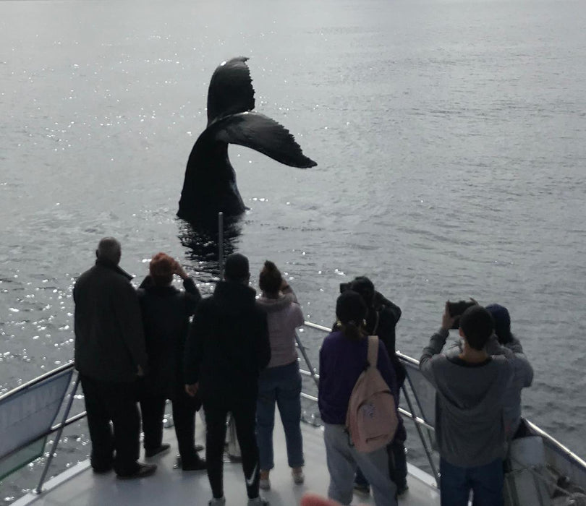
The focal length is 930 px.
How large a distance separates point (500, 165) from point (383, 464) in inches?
978

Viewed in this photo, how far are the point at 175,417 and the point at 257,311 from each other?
1.34m

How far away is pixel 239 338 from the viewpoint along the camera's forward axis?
6.39 m

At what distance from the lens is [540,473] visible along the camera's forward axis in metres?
5.97

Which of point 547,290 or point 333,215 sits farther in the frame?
point 333,215

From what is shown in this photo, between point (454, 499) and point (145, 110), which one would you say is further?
point (145, 110)

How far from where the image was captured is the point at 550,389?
13781mm

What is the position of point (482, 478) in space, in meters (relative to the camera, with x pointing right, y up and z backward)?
(1.24, -1.47, -6.05)

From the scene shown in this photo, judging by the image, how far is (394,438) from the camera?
6.60 meters

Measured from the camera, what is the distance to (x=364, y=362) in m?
6.04

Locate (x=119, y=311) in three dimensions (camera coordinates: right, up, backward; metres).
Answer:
(-1.27, -0.43, -6.79)

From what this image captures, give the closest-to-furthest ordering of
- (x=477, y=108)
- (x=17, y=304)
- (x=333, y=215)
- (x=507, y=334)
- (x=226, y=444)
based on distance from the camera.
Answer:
(x=507, y=334) → (x=226, y=444) → (x=17, y=304) → (x=333, y=215) → (x=477, y=108)

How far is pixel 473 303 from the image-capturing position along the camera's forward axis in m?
5.86

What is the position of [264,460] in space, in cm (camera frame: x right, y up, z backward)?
(-22, -159, -712)

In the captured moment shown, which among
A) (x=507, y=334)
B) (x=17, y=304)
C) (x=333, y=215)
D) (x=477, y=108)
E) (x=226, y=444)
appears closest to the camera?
(x=507, y=334)

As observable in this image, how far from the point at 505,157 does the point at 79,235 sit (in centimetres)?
1573

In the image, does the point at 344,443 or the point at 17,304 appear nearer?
the point at 344,443

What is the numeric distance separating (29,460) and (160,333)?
1413 mm

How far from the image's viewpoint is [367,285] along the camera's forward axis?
6391 millimetres

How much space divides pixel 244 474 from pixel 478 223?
1651 cm

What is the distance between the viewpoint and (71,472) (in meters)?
7.35

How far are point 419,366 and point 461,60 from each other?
63.7m

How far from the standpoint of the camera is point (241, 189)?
26.5 m
